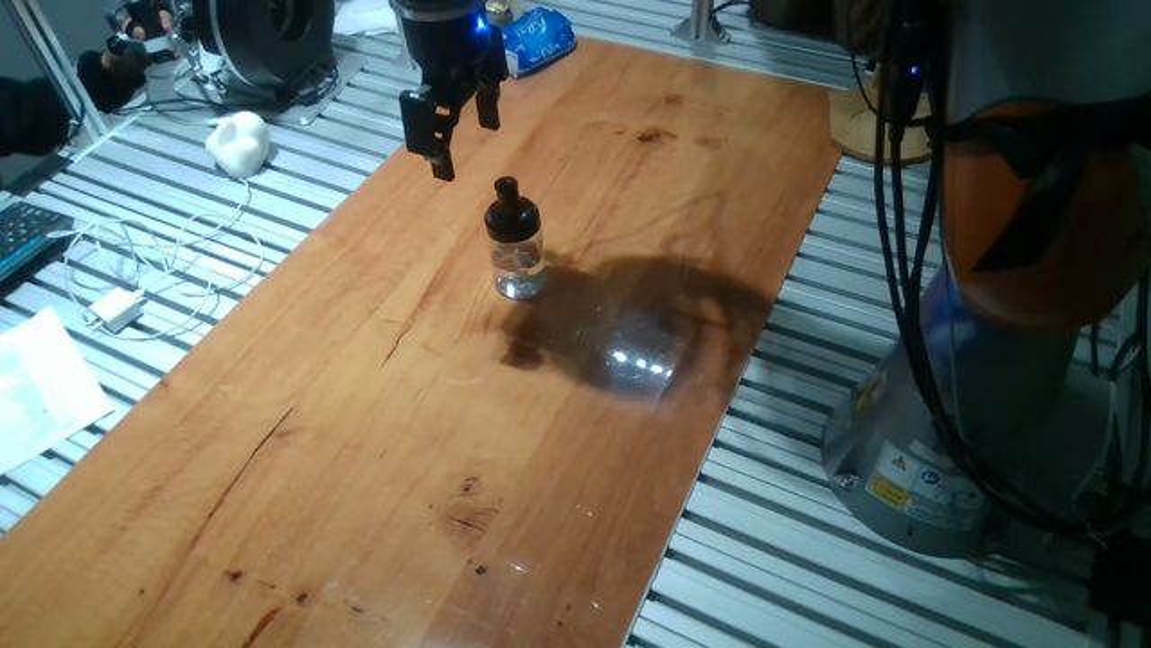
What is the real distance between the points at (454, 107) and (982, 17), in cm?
45.0
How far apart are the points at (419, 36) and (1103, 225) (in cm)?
53.2
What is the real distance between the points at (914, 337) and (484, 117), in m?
0.469
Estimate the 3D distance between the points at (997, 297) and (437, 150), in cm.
49.3
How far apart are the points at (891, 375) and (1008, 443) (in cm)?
10.2
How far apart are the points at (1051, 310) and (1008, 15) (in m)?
0.173
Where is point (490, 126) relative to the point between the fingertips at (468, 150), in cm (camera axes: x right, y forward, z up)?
1.9, 2.4, 2.9
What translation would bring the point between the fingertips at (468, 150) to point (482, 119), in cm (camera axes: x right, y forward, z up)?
1.2, 2.1, 3.6
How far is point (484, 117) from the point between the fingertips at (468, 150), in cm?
4.4
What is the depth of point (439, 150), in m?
0.773
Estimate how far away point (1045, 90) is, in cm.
45.6
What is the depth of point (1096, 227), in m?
0.467
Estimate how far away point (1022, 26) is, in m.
0.452
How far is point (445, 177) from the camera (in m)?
0.801
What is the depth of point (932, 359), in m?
0.671
